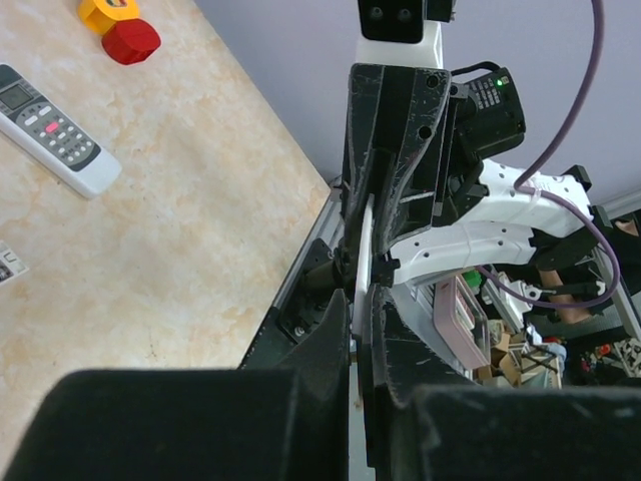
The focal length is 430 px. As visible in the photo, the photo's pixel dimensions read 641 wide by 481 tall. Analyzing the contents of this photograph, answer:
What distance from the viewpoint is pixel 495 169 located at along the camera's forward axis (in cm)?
44.2

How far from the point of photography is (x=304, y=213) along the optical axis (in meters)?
0.741

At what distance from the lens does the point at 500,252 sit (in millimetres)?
548

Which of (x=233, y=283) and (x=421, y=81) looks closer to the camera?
(x=421, y=81)

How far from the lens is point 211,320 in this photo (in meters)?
0.504

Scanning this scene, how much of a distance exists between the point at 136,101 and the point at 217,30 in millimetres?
325

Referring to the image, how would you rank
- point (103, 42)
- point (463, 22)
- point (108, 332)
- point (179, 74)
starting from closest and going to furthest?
point (108, 332) < point (103, 42) < point (179, 74) < point (463, 22)

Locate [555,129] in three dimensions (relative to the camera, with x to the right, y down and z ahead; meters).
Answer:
(0.412, -0.195, 0.718)

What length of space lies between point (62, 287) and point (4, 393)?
92mm

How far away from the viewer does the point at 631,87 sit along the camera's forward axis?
2.120 feet

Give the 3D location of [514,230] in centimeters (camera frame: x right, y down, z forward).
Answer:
(25.0, -1.2, 53.5)

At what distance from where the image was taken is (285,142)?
2.539 feet

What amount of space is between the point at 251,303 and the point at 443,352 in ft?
1.881

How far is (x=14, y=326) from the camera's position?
0.357 m

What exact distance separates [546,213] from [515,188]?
60 millimetres

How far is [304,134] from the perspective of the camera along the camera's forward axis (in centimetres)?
86.5

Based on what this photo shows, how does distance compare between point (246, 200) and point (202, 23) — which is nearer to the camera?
point (246, 200)

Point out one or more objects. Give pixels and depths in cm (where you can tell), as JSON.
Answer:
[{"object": "tiny green light", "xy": [499, 81], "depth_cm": 32.9}, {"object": "thin purple-grey cable", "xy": [594, 60]}]
